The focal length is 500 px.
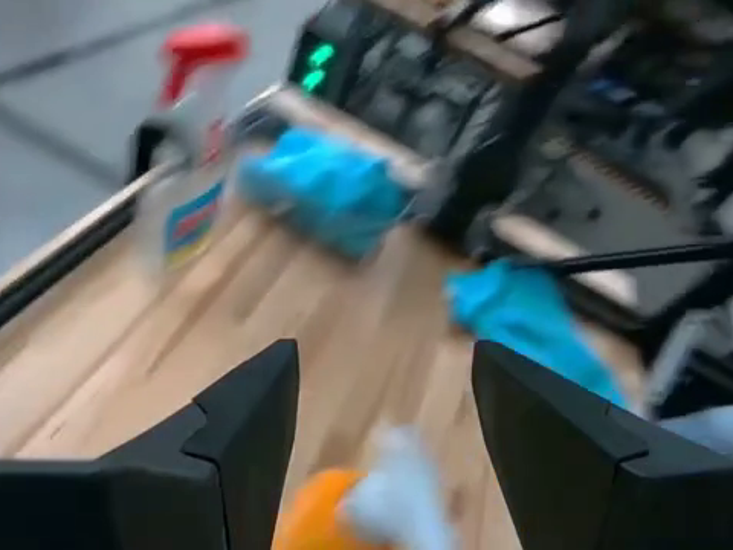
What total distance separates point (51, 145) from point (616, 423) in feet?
7.057

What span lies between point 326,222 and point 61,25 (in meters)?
2.495

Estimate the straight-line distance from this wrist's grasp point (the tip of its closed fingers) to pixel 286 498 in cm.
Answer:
39.4

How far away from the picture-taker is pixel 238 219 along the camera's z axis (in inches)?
26.16

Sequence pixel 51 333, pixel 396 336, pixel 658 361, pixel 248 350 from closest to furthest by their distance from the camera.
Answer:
pixel 51 333 → pixel 248 350 → pixel 396 336 → pixel 658 361

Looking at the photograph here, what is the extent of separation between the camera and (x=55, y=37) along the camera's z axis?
2251 millimetres

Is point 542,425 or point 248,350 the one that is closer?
point 542,425

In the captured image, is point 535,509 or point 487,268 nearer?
point 535,509

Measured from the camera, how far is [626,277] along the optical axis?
0.934m

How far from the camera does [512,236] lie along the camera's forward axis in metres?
0.880

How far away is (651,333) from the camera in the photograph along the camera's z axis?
0.801 meters

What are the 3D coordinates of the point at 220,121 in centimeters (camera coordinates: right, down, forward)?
(-13.7, -14.4, 45.9)

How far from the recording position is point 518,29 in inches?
68.94

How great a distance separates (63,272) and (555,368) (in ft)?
2.039

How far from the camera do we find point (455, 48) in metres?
1.590

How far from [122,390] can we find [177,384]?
0.050m

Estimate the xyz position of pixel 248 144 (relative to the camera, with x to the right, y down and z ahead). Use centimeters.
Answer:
(-18.8, -20.6, 77.6)

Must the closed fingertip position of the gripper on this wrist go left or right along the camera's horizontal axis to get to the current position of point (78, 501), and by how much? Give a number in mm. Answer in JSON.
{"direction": "left", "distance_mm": 26}

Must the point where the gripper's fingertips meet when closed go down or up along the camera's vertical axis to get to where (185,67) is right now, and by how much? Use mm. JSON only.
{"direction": "up", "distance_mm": 184}

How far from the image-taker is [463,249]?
2.626 ft

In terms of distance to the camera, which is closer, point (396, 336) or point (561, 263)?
point (396, 336)

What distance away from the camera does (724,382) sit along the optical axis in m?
0.816

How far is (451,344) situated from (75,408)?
44.0 cm

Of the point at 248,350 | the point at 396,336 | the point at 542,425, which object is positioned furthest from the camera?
the point at 396,336

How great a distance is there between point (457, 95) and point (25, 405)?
281.6 cm

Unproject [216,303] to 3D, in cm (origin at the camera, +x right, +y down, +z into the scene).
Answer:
(-17.3, 3.2, 56.1)

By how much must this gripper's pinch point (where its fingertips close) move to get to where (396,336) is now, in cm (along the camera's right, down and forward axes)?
(3.1, 5.9, 52.3)
